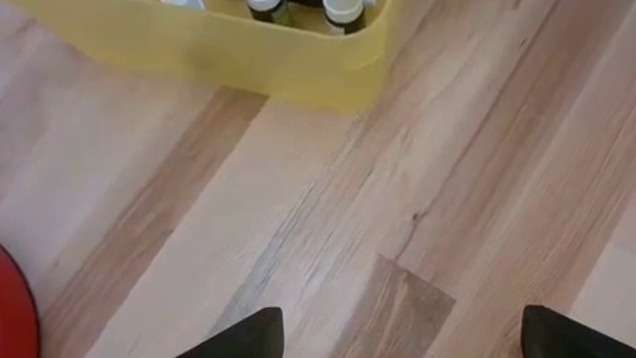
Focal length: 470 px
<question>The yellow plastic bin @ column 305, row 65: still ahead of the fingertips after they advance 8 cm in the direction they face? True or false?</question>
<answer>True</answer>
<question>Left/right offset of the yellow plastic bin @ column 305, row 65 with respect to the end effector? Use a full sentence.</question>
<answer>Seen from the wrist camera, the yellow plastic bin @ column 305, row 65 is offset from the fingertips by 3.5 cm left.</answer>
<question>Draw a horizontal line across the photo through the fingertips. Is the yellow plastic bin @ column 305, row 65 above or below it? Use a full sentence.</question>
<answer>In the photo, the yellow plastic bin @ column 305, row 65 is above the fingertips.</answer>
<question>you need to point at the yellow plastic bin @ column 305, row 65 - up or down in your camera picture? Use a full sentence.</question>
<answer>In the camera picture, the jaws need to travel toward the yellow plastic bin @ column 305, row 65 by going up.</answer>
